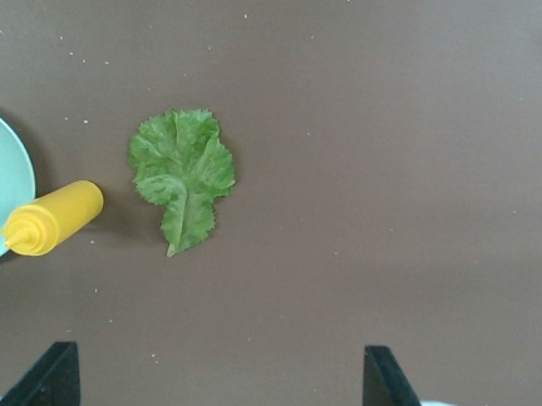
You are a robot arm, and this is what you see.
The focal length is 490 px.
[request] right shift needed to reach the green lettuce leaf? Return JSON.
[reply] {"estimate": false}
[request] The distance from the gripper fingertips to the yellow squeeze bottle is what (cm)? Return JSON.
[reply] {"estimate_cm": 31.6}
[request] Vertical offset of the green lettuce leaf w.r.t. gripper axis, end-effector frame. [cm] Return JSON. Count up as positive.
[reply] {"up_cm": 3.8}
